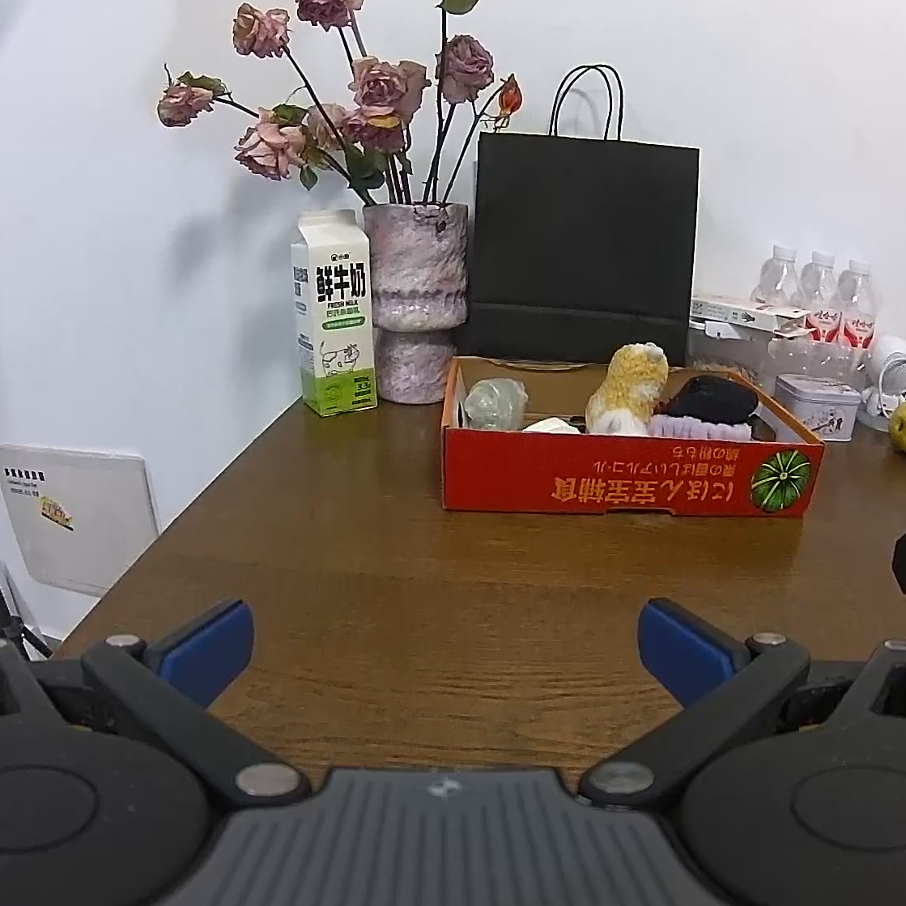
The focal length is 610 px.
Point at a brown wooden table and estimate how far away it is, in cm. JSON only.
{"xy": [449, 610], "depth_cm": 37.3}
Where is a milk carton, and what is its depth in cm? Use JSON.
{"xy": [333, 312], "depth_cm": 65.5}
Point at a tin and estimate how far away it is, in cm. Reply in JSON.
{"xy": [813, 402], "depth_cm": 63.3}
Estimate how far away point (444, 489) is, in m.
0.480
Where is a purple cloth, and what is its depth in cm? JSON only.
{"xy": [701, 427], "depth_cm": 49.5}
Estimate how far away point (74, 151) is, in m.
0.761
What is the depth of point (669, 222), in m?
0.606
